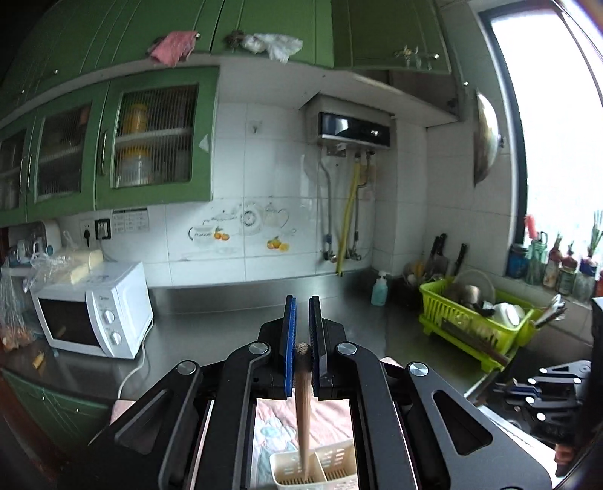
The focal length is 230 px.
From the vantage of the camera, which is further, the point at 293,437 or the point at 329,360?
the point at 293,437

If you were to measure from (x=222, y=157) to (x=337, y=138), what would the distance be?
18.07 inches

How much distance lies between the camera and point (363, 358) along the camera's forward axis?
0.072 metres

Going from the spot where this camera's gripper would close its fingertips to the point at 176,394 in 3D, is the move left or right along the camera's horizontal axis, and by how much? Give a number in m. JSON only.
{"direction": "left", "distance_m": 0.038}

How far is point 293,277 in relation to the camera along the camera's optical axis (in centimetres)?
106.3

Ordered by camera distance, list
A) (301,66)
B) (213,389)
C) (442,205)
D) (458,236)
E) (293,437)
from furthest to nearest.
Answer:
(442,205) → (458,236) → (301,66) → (293,437) → (213,389)

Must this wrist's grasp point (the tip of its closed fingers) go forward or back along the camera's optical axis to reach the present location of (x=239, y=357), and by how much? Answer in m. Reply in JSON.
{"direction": "back", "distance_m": 0.058}

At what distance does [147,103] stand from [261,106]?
50.3 centimetres

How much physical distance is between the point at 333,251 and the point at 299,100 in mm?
698

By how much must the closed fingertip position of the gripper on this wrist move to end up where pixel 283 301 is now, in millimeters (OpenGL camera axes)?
(-96, -230, -913)

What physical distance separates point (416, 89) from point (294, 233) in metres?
1.011

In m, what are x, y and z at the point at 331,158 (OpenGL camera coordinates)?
(0.125, 0.390, -1.013)

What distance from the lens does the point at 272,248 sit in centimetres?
100.4

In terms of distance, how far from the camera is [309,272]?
1.089 metres

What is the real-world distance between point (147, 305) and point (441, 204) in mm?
1379

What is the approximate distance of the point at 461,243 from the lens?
35.18 inches

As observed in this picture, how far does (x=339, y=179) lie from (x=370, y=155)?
191mm

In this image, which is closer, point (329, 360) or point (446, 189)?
point (329, 360)

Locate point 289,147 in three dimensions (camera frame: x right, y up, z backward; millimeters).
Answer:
(-64, 412, -938)

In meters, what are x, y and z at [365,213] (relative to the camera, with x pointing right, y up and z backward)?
(0.301, 0.147, -1.118)

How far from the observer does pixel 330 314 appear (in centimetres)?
95.0

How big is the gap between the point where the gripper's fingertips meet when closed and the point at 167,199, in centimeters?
56.4

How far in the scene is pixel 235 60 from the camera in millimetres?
476

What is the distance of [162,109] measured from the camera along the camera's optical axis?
0.510 meters

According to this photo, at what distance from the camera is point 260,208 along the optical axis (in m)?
0.952

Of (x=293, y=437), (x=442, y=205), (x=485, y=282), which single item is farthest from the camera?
(x=442, y=205)
